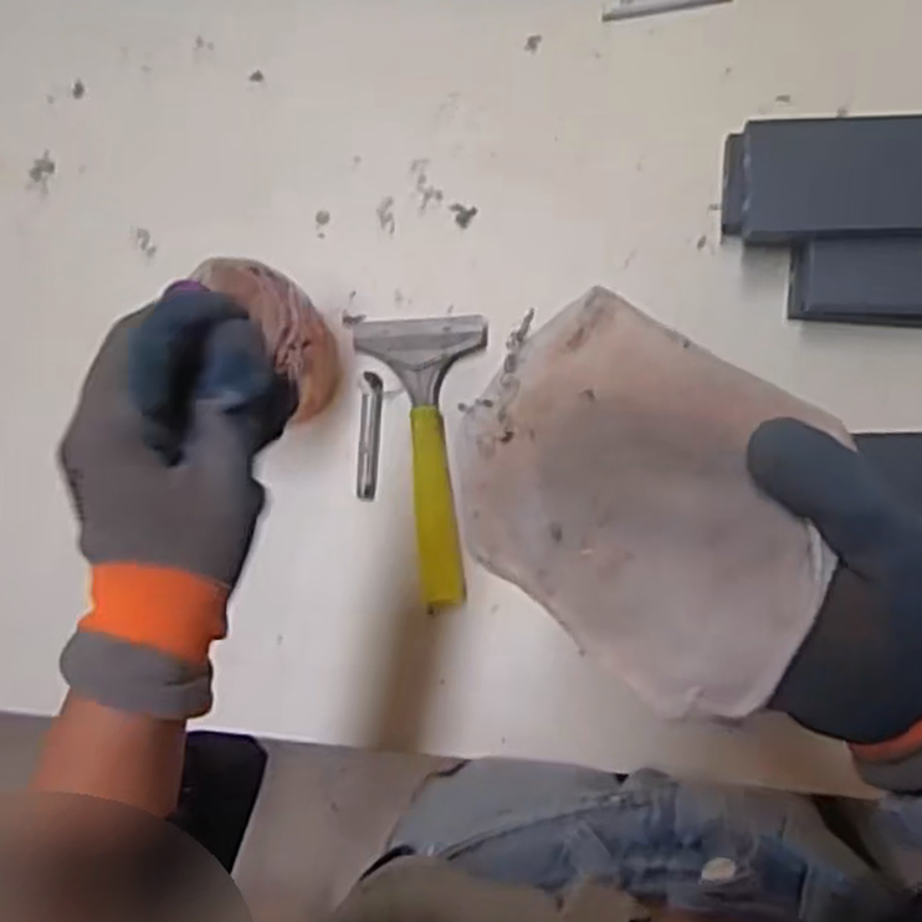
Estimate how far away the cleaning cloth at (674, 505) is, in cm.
35.4
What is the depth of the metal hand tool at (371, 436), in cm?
70.2
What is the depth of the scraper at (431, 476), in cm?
69.4
